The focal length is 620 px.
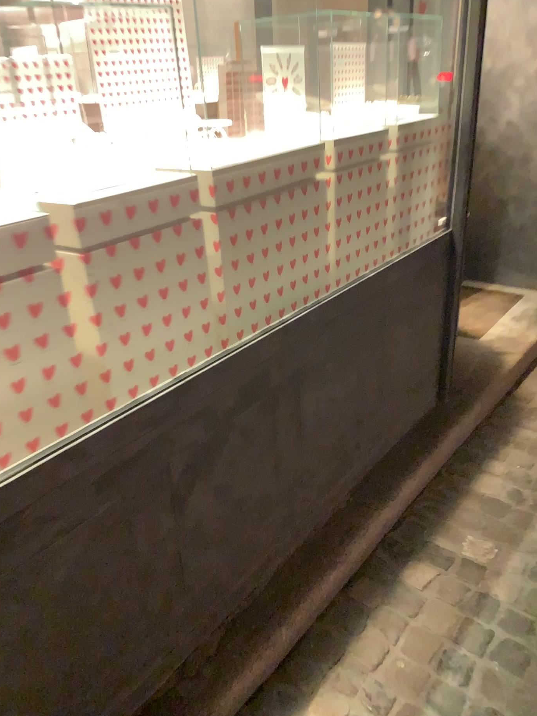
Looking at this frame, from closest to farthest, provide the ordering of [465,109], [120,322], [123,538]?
[123,538], [120,322], [465,109]

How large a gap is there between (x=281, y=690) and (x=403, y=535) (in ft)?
2.17

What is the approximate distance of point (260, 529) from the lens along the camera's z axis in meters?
1.64

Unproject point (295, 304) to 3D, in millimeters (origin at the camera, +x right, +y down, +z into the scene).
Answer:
(80, -156, 1818)

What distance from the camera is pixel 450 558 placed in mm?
1849

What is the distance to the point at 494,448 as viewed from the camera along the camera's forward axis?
93.7 inches

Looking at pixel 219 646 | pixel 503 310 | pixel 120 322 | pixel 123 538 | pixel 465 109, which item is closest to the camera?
pixel 123 538

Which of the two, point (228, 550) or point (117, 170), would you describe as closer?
point (117, 170)

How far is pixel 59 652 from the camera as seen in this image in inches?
44.6

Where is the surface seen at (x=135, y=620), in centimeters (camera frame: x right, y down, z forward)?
(-28, 54, 129)

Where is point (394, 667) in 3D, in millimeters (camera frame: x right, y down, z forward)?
(309, 755, 1522)

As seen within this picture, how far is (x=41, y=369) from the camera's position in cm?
120

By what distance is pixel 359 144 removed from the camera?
204cm

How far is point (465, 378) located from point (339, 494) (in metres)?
0.97

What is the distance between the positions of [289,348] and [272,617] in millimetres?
682

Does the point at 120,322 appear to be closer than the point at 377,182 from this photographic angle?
Yes

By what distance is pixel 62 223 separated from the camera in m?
1.18

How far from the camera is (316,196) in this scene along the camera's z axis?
1.86 m

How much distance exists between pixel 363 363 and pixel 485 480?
0.71 m

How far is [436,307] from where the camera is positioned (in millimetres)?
2249

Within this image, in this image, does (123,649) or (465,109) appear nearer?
(123,649)

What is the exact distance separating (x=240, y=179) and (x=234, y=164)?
0.04m

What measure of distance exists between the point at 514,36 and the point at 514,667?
3.02 metres
